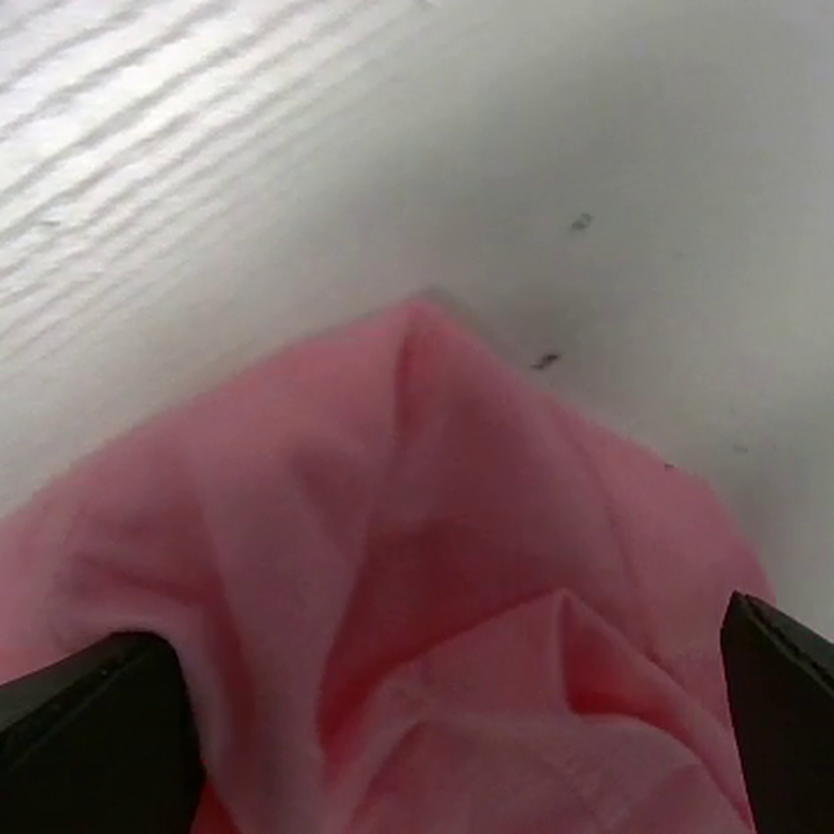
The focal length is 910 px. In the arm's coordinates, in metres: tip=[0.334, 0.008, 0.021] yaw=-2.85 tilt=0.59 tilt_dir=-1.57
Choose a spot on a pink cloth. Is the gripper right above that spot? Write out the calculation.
Pink cloth: at (435, 598)
Going straight down, the gripper lands at: (474, 608)
Error right in the picture ≈ -0.006 m
Error up in the picture ≈ 0.002 m
Picture right, in the arm's axes = (cos(yaw), sin(yaw)) = (cos(-2.85), sin(-2.85)) = (-0.958, -0.287)
Picture up, in the arm's axes = (-sin(yaw), cos(yaw)) = (0.287, -0.958)
Move = error right * picture right + error up * picture up = -0.006 * (-0.958, -0.287) + 0.002 * (0.287, -0.958) = (0.006, 0.000) m
Target = tip + move = (0.334, 0.008) + (0.006, 0.000) = (0.340, 0.008) m
Distance to move = sqrt(0.006^2 + 0.000^2) = 0.006 m
Lined up (within 0.02 m)? 0.006 < 0.02, so yes
